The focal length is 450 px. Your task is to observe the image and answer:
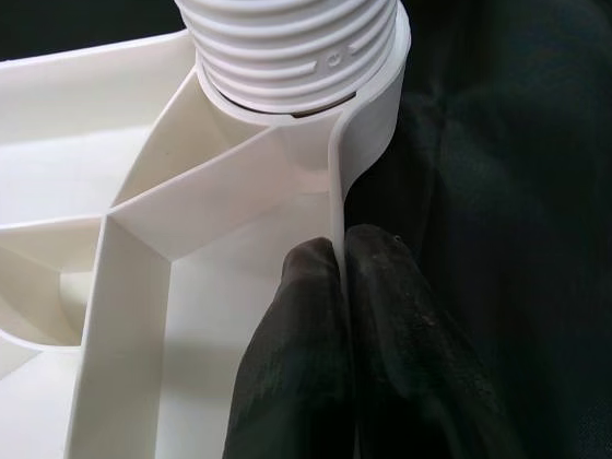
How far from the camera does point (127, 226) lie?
13.6 cm

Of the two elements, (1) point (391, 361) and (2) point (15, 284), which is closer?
(1) point (391, 361)

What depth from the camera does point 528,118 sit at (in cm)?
15.0

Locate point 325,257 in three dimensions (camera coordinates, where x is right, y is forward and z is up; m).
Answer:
(0.003, 0.080, -0.005)

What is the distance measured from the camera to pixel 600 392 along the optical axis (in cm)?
11.2

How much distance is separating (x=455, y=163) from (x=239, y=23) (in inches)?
3.48

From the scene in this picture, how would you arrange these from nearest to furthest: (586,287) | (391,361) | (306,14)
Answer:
(391,361)
(306,14)
(586,287)

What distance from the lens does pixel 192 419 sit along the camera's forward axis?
13.1cm

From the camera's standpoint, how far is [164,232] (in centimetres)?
14.3

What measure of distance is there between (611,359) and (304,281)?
9.3 cm

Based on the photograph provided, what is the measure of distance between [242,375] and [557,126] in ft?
0.445

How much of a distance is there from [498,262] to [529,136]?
0.154 feet

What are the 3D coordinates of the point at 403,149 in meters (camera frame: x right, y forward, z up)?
(0.034, 0.156, 0.028)

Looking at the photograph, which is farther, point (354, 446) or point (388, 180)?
point (388, 180)

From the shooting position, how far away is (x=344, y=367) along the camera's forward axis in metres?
0.061

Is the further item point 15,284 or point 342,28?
point 15,284

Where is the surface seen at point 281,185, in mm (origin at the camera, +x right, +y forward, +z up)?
(-8, 144, 14)

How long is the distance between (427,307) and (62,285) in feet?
0.458

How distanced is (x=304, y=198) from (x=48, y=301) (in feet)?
0.309

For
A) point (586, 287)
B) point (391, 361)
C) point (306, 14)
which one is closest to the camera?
point (391, 361)

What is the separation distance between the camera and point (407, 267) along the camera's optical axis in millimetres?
76

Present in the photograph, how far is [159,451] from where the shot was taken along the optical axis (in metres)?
0.129

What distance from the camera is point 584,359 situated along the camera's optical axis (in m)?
0.117
